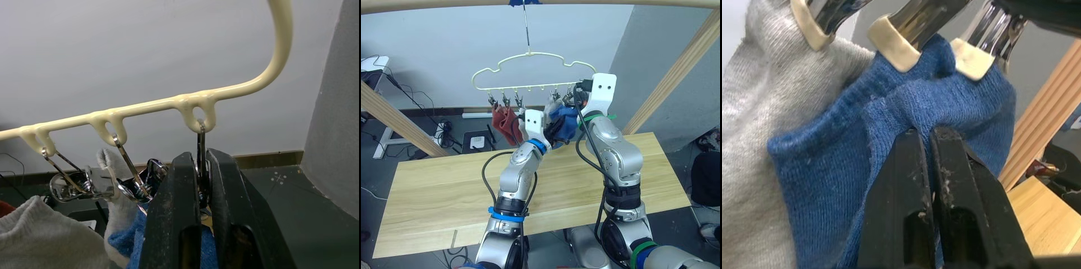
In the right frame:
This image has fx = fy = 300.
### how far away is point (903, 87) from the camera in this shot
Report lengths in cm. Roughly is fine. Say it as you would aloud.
Ten centimetres.

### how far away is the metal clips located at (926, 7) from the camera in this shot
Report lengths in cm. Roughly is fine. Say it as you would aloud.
Eleven centimetres.

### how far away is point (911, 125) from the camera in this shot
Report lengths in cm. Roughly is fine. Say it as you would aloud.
Ten centimetres.

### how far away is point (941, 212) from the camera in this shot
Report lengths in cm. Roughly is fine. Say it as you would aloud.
Seven centimetres.

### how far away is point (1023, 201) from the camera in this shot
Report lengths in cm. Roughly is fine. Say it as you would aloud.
Forty centimetres.

